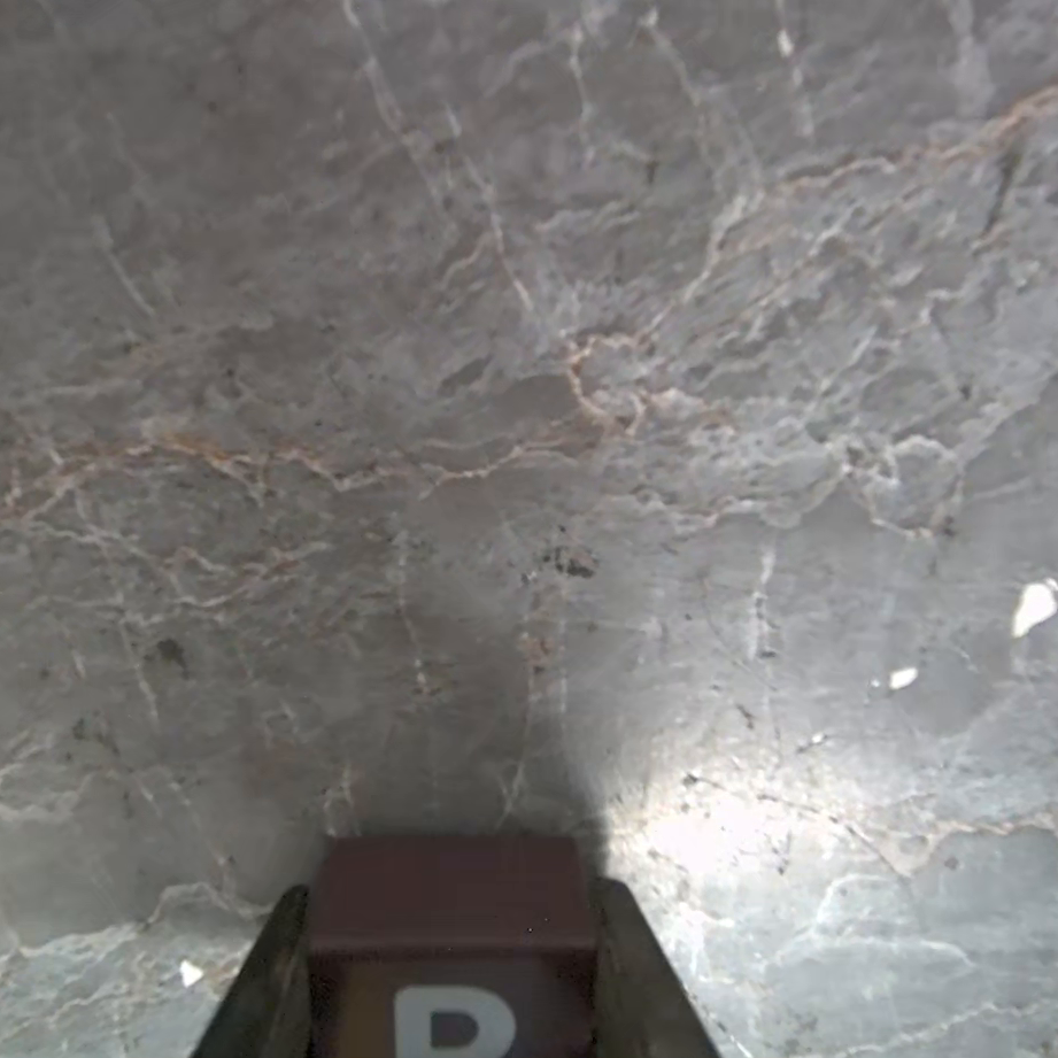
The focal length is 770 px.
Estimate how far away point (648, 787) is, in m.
0.091
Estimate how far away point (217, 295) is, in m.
0.078
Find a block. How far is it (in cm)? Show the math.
Pixel: (447, 927)
Edges: (313, 990), (591, 985)
Apparent size = √((591 - 313)² + (990 - 985)²) = 278 px
Actual size ≈ 2.8 cm
Distance from the camera = focal length · actual size / apparent size = 770 · 2.8 / 278 = 7.8 cm
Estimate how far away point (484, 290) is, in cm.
7.8
